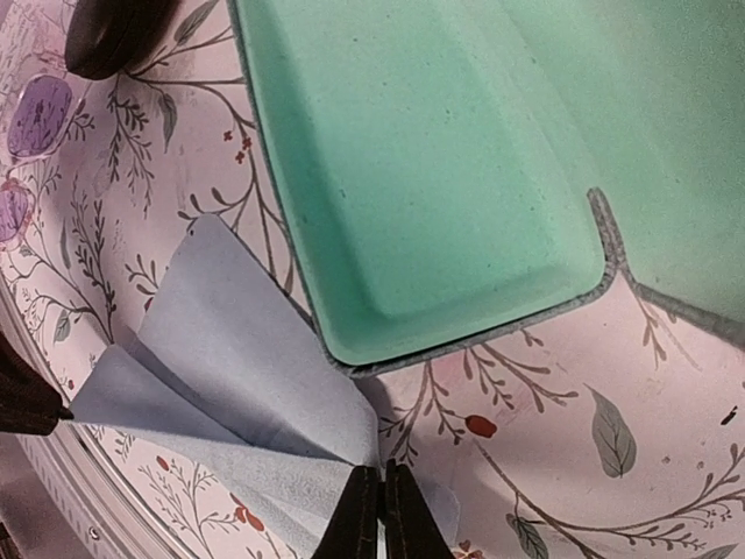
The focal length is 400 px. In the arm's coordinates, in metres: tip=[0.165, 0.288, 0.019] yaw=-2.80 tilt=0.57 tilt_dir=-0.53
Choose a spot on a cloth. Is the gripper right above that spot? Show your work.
Cloth: at (226, 381)
Spot straight below the gripper: (394, 462)
Offset right in the image ~ -0.057 m
Offset up in the image ~ 0.018 m
Image right, in the arm's axes = (cos(yaw), sin(yaw)) = (cos(-2.80), sin(-2.80)) = (-0.942, -0.335)
Image up, in the arm's axes = (-sin(yaw), cos(yaw)) = (0.335, -0.942)
Move = offset right * image right + offset up * image up = -0.057 * (-0.942, -0.335) + 0.018 * (0.335, -0.942) = (0.060, 0.002) m
Goal = tip + move = (0.165, 0.288) + (0.060, 0.002) = (0.225, 0.290) m
Distance to move = sqrt(0.060**2 + 0.002**2) = 0.060 m
Lined up (within 0.02 m)? 0.060 >= 0.02, so no
